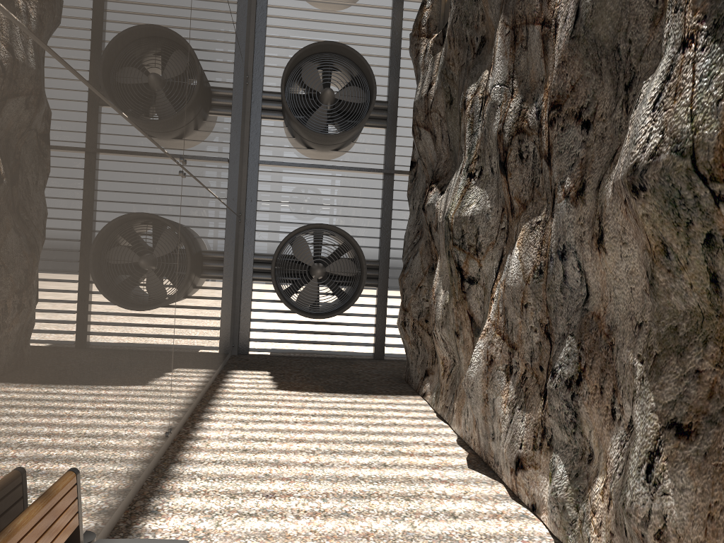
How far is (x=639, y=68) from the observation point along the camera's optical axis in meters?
3.57

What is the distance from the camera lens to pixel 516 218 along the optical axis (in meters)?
5.37

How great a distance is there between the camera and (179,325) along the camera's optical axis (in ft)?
19.1

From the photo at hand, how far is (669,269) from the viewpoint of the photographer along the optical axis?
303 centimetres

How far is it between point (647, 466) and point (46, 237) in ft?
9.61

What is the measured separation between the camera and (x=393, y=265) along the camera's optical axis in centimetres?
1212

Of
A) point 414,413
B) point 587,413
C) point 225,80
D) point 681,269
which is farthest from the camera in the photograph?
point 225,80

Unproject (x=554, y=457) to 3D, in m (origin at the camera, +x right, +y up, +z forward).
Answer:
(1.34, -1.29, 4.35)

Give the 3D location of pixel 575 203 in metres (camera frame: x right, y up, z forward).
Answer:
(1.40, 0.45, 4.10)

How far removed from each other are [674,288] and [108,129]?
3.00 meters

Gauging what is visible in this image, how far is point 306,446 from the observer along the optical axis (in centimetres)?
598

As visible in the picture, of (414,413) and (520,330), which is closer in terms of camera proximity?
(520,330)

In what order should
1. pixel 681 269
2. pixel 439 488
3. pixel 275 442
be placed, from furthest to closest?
pixel 275 442
pixel 439 488
pixel 681 269

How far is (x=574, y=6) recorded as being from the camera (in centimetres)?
423

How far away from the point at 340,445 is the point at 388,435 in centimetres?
67

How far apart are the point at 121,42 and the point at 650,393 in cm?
337

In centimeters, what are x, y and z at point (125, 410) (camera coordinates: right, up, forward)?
(-151, -89, 400)

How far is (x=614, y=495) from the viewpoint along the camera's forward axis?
3.39 metres

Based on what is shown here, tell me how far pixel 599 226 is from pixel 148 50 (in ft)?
10.1

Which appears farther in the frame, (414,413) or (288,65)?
(288,65)

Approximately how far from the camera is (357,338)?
39.6ft

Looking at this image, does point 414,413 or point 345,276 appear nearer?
point 414,413

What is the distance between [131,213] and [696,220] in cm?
312
